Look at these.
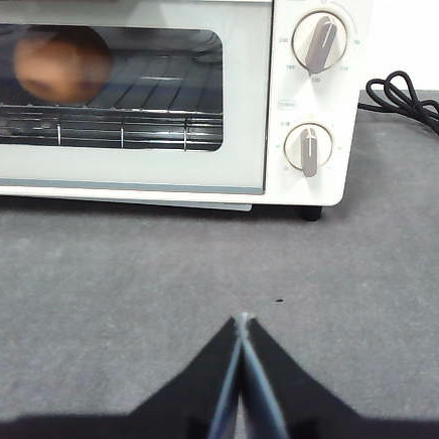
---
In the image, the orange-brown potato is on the left.
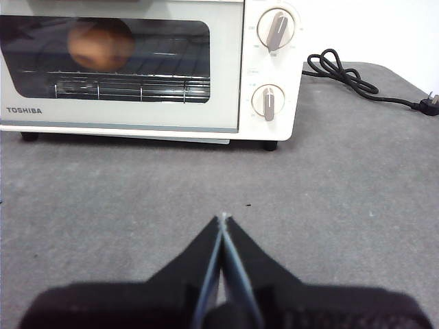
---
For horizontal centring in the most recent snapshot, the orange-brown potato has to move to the right.
